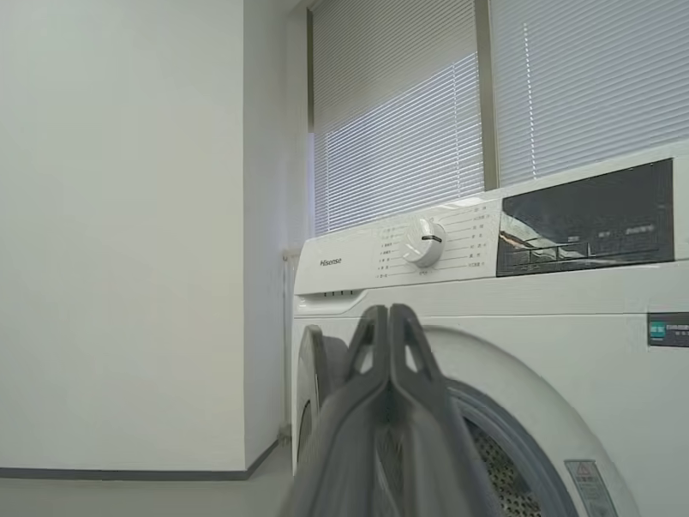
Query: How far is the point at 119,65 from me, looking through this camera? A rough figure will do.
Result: roughly 6 feet
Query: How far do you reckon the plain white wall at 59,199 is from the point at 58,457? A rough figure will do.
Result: roughly 3 feet
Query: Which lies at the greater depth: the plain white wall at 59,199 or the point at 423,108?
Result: the plain white wall at 59,199
